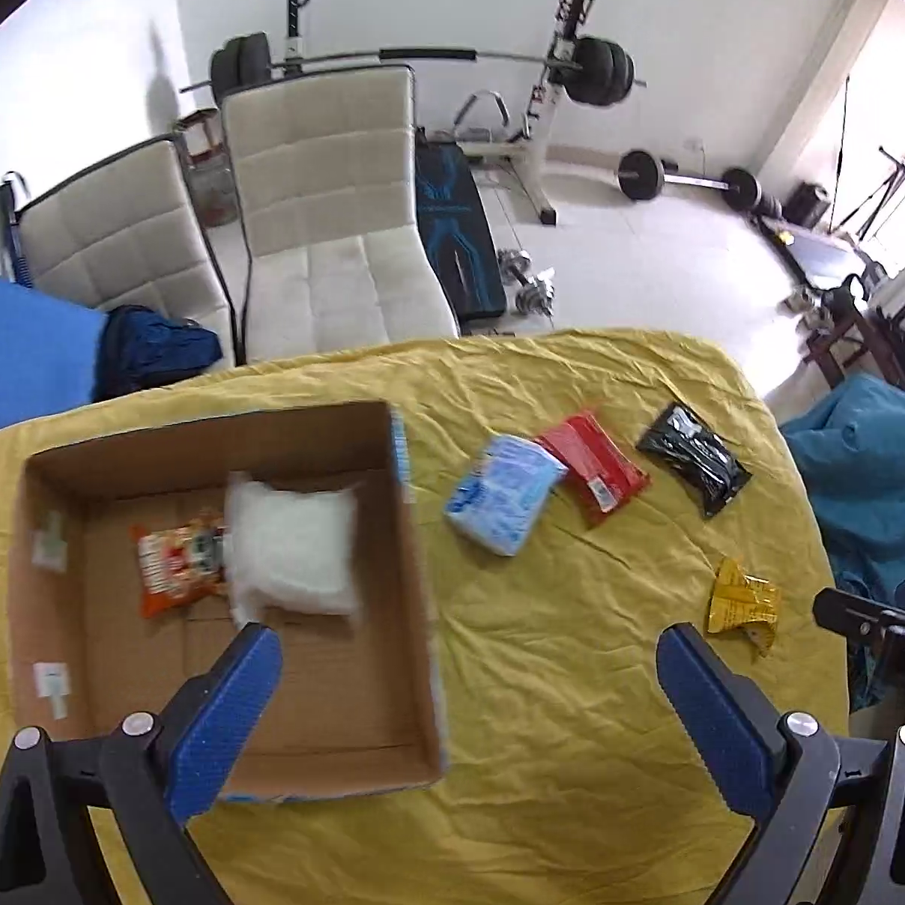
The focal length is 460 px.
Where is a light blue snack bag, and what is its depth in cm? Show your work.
Position in the image: (494, 505)
Opposite edges: (475, 539), (534, 443)
Size in the image = sqrt((534 - 475)^2 + (539 - 443)^2) = 113 px
Physical size: about 9.8 cm
Distance = focal length * physical size / size in the image = 460 * 9.8 / 113 = 39.9 cm
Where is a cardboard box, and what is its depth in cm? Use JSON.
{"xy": [348, 721], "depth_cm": 31.6}
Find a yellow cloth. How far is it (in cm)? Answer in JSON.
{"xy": [577, 809], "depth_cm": 31.3}
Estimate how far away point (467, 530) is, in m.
0.374
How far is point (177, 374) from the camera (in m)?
0.697
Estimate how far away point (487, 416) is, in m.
0.427
